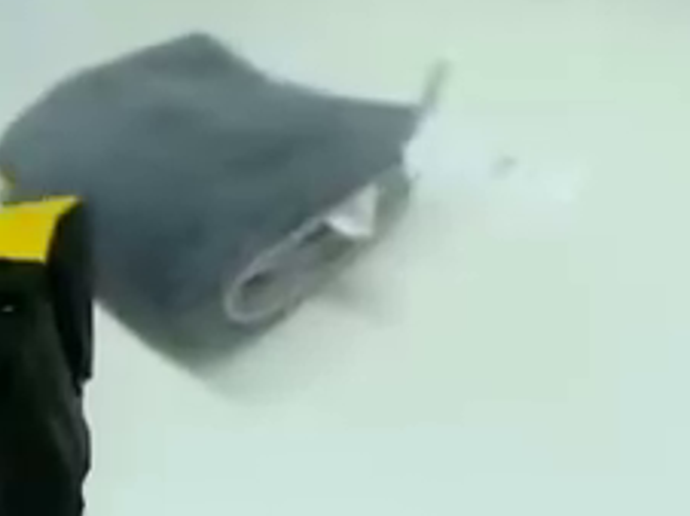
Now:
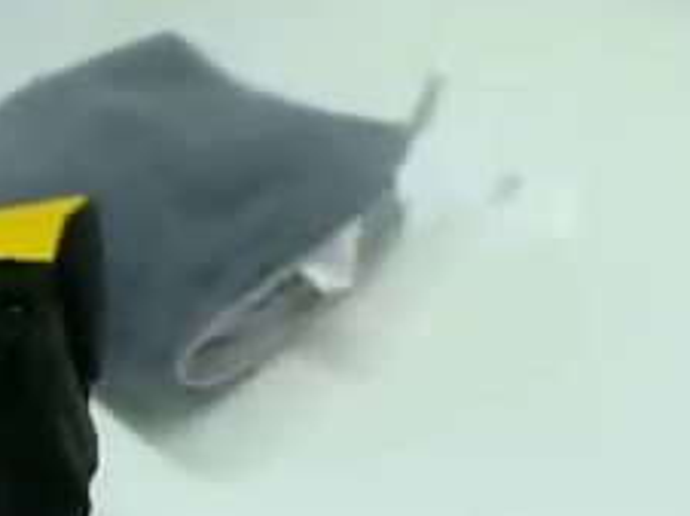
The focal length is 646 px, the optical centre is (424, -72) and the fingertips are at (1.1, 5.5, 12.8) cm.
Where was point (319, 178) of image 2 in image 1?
[340, 147]
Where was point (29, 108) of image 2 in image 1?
[80, 94]
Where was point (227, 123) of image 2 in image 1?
[256, 107]
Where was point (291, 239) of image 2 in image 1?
[318, 196]
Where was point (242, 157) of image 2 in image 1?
[271, 133]
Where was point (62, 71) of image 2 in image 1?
[105, 64]
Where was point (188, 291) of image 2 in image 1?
[237, 231]
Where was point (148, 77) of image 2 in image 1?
[182, 70]
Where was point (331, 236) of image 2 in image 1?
[351, 195]
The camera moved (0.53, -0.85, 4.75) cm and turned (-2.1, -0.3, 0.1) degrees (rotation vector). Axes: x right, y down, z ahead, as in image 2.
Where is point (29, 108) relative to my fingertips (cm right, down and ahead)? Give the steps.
Same point in image 1: (80, 94)
Lens distortion: too large to triangulate
Estimated depth ≈ 25.8 cm
Right of the camera ≈ -18.9 cm
Down from the camera ≈ 8.6 cm
From the fingertips = (right, down, depth) - fingertips = (-18.9, 8.6, 25.8) - (1.1, 5.5, 12.8) = (-20.0, 3.1, 13.0) cm
Between the fingers? no
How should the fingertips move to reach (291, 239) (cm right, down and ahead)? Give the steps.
Same point in image 1: (318, 196)
Lens distortion: too large to triangulate
Estimated depth ≈ 20.1 cm
Right of the camera ≈ -4.6 cm
Down from the camera ≈ 10.8 cm
From the fingertips = (right, down, depth) - fingertips = (-4.6, 10.8, 20.1) - (1.1, 5.5, 12.8) = (-5.7, 5.3, 7.3) cm
Between the fingers? no
